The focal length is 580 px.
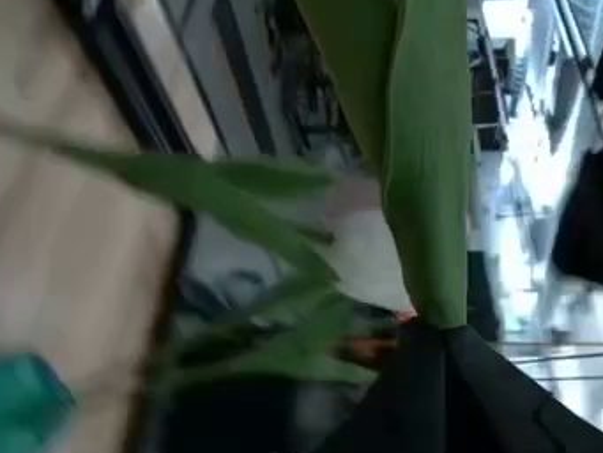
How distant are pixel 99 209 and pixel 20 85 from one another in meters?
0.134

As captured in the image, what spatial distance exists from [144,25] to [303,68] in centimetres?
451.1

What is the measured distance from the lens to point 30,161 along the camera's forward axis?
484mm

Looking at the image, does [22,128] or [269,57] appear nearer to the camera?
[22,128]

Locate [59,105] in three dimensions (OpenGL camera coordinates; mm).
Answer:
(-202, 102, -526)

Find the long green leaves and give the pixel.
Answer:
(418, 289)

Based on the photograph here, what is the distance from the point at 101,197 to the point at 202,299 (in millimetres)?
195

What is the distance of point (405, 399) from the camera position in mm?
70

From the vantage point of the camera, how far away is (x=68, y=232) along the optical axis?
52.3 centimetres

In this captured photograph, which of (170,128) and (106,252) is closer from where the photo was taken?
(106,252)

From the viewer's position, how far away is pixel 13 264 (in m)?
0.456

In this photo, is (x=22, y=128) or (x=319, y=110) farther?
(x=319, y=110)

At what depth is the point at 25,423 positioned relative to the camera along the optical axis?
1.063ft

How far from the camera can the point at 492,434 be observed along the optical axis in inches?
2.55

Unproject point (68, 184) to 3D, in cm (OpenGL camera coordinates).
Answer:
(-19.7, 3.5, -53.0)

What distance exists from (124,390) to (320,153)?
4.703 m

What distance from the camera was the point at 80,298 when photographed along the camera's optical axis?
0.531 m

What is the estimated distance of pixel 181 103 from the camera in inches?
29.30
